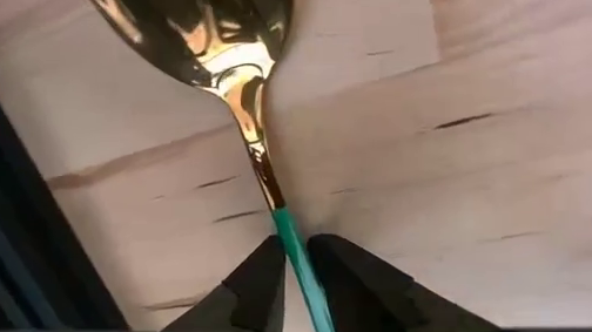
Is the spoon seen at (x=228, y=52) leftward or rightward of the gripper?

left

